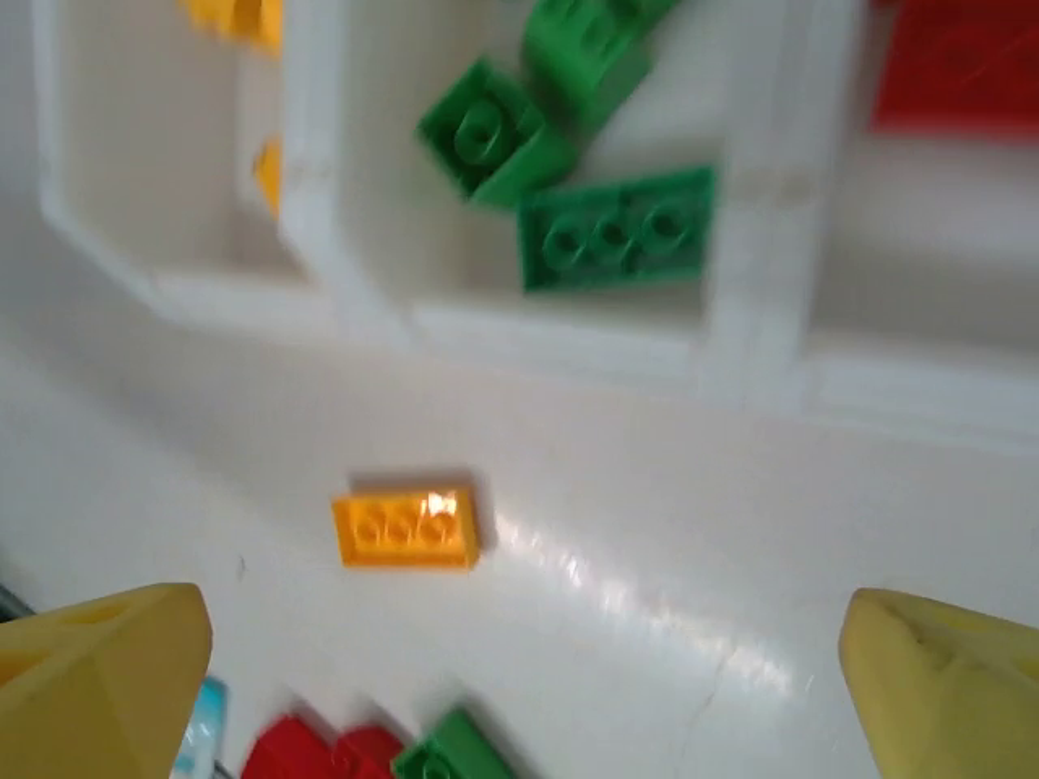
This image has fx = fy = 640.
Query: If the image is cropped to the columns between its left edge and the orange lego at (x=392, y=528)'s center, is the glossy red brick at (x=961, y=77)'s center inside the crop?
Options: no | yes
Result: no
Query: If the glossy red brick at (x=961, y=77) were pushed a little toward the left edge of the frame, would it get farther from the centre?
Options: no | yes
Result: no
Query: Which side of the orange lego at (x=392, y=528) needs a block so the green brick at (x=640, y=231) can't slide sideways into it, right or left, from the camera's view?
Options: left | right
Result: right
